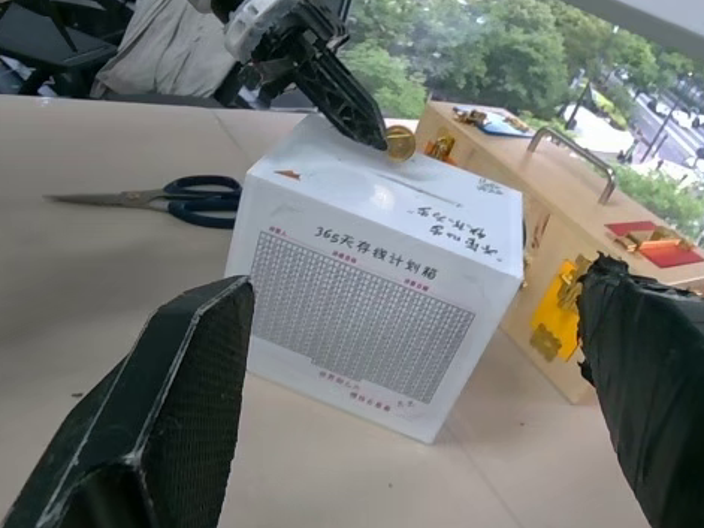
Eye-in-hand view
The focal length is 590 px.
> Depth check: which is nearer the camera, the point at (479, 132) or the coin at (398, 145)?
The coin at (398, 145)
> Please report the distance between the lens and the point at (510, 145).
About 53.2 centimetres
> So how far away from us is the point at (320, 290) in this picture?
About 35.7 centimetres
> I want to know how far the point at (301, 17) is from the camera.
About 35.7 centimetres
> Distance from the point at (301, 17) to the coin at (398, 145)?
About 10.2 centimetres
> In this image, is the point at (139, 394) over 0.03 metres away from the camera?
Yes
